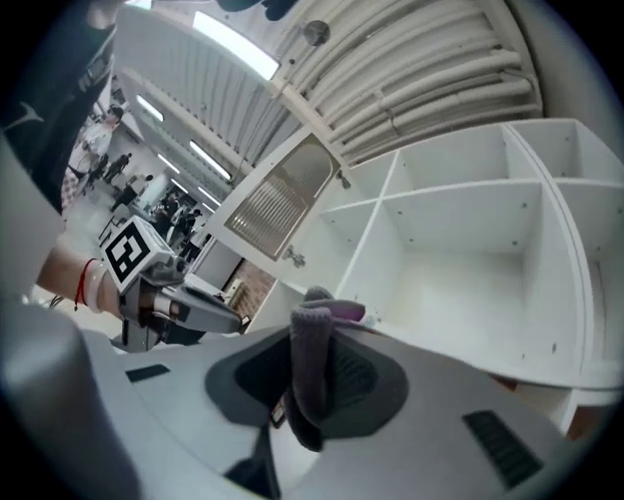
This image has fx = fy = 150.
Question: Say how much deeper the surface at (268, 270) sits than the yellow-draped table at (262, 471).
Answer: I don't see a yellow-draped table.

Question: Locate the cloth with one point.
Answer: (309, 364)

